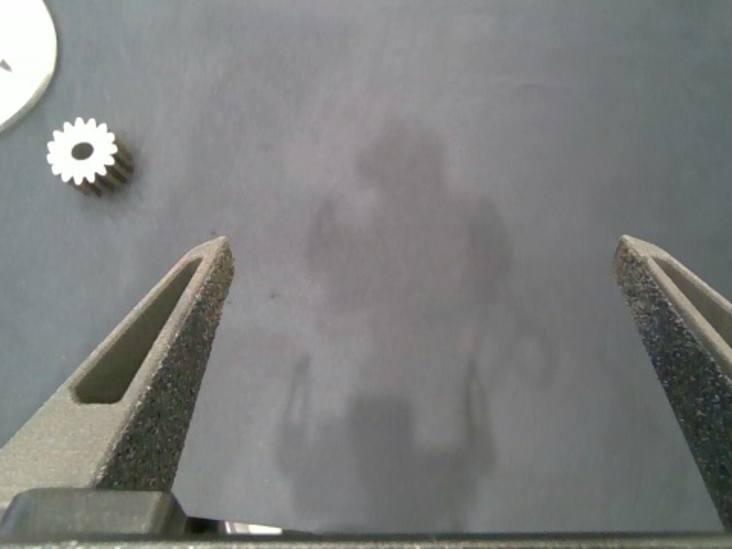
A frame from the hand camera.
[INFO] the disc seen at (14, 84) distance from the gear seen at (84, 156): 7.9 cm
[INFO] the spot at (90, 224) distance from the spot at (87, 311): 5.7 cm
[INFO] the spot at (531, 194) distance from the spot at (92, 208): 29.3 cm
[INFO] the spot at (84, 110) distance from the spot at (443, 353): 29.3 cm
